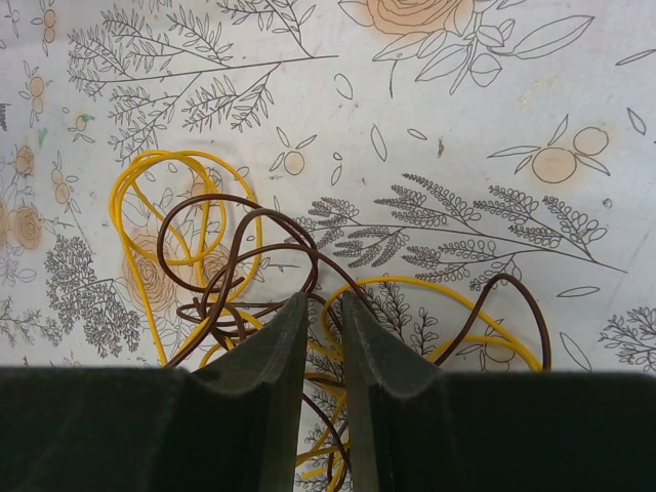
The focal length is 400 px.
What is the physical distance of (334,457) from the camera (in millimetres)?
165

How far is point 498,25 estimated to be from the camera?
12.1cm

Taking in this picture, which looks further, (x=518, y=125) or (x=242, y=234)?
(x=242, y=234)

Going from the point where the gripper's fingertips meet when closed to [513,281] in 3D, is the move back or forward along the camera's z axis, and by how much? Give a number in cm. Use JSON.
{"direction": "back", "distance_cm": 2.2}

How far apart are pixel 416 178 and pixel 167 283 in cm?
12.9

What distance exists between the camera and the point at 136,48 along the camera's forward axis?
186 mm

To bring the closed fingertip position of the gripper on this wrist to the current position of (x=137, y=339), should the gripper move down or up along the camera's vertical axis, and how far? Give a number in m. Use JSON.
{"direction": "down", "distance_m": 0.028}

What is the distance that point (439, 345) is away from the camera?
0.14 metres

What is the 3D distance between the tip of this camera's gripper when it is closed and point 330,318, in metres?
0.01

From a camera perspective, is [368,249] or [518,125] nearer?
[518,125]

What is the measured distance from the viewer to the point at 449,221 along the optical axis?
0.439 feet

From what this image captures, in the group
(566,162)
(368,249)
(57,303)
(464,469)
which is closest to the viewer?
(464,469)

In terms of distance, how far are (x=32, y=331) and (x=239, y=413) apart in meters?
0.28

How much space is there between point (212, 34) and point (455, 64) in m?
0.10

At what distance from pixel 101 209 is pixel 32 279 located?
8.4 cm

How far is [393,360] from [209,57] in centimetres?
14.8

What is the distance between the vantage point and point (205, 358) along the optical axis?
0.19 metres

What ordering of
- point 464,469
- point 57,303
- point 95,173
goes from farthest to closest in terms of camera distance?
point 57,303 > point 95,173 > point 464,469

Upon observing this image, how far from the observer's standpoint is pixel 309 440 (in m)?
0.17

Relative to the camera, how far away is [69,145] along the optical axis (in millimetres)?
216

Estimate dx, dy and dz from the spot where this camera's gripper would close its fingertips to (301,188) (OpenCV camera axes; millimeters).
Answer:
(-9, -43, 7)

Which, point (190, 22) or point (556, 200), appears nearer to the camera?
point (556, 200)

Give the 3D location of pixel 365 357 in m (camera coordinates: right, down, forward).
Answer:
(0.008, 0.023, 0.086)

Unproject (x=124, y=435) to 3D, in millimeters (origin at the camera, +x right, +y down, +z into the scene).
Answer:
(-16, 14, 31)

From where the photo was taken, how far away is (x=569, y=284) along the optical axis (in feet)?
0.40

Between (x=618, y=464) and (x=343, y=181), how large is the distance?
0.416 ft

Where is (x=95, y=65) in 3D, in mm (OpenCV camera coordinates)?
(-117, -93, 200)
